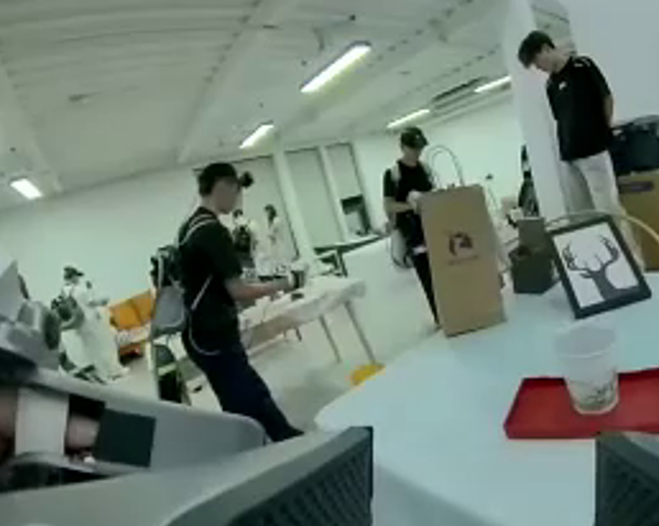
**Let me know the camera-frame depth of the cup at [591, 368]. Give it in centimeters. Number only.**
31.7

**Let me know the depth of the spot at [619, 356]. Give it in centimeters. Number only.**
40.9

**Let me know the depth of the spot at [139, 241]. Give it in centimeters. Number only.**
596.5

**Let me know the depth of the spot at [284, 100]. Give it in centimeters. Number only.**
505.9

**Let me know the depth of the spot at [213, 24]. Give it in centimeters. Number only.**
291.6

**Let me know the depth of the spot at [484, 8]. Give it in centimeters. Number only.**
303.5

